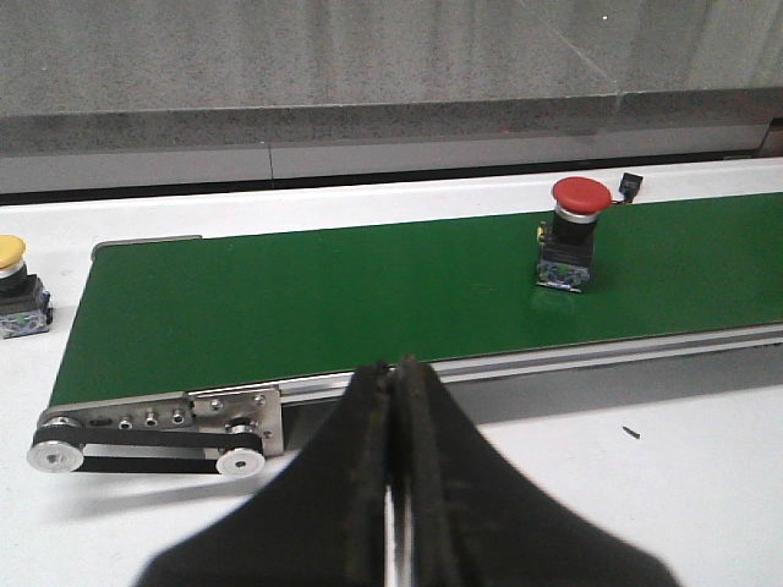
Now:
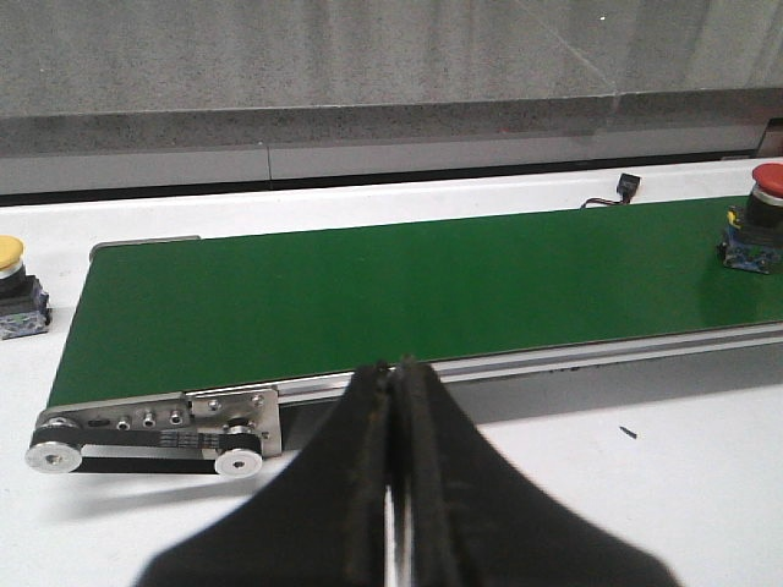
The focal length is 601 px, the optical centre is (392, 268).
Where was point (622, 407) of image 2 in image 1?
[624, 408]
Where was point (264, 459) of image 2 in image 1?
[266, 458]
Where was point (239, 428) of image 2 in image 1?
[241, 428]
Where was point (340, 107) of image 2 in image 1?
[342, 106]
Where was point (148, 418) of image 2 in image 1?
[150, 418]
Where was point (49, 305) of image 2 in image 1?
[51, 304]
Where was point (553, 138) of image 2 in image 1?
[555, 138]
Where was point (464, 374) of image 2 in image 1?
[464, 374]
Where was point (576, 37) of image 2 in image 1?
[578, 36]
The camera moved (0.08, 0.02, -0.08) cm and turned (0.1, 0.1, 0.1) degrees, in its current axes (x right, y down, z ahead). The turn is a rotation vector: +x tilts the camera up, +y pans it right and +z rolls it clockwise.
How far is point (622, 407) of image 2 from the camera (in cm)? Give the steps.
Match in image 1: (624, 408)
Lens distortion: small
Without the rotation = (624, 408) rotated by (-0.1, -0.1, -0.1) degrees = (623, 409)
Parallax in y = 409 - 407 = 2 px, too small to triangulate
Depth ~ 44.8 cm
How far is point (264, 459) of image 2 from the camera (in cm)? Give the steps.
Match in image 1: (266, 458)
Lens distortion: small
Without the rotation = (266, 458) rotated by (-0.1, -0.1, -0.1) degrees = (265, 459)
Parallax in x = 265 - 264 = 1 px, too small to triangulate
Depth ~ 40.2 cm
